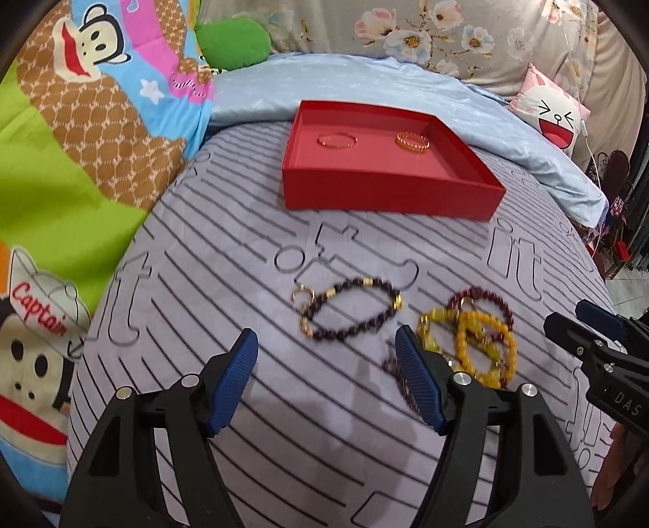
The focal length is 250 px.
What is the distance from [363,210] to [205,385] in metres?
0.21

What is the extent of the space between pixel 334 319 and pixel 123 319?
7.04 inches

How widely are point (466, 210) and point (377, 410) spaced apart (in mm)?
220

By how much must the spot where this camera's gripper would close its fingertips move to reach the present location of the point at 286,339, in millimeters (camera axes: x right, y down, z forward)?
(-26, 17, 33)

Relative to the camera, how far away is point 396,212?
0.24 metres

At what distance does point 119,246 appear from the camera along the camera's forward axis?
0.711ft

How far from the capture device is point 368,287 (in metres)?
0.19

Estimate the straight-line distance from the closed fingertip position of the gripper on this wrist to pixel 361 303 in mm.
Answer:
61

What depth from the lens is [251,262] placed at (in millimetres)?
201

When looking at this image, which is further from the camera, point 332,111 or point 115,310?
point 332,111

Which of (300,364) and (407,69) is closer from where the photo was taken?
(300,364)

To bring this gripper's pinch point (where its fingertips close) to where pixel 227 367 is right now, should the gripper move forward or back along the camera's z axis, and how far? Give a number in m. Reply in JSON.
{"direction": "back", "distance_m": 0.049}

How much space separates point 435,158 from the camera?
33.8 cm

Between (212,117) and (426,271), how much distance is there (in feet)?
1.40

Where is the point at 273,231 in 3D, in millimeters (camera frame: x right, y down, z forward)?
(-47, -30, 224)

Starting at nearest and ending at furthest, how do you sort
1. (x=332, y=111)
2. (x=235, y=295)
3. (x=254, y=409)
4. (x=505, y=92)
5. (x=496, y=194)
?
(x=254, y=409)
(x=235, y=295)
(x=496, y=194)
(x=332, y=111)
(x=505, y=92)

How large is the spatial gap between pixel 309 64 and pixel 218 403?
0.98 metres

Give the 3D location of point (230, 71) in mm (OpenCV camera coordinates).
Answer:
(-342, -701, 661)

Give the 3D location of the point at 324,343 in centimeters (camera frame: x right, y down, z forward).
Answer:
(0.0, 5.4, 16.4)

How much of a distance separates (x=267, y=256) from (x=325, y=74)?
0.66 metres

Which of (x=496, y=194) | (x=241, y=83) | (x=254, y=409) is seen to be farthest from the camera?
(x=241, y=83)

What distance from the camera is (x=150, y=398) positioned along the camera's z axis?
2.46 inches

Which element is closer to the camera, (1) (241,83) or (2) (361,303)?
(2) (361,303)

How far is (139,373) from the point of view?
134 millimetres

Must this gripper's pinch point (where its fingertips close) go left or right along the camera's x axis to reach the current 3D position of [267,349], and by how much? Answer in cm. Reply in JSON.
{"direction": "left", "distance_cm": 3.8}

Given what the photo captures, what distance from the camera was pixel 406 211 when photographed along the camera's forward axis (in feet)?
0.80

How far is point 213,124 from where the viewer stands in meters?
0.37
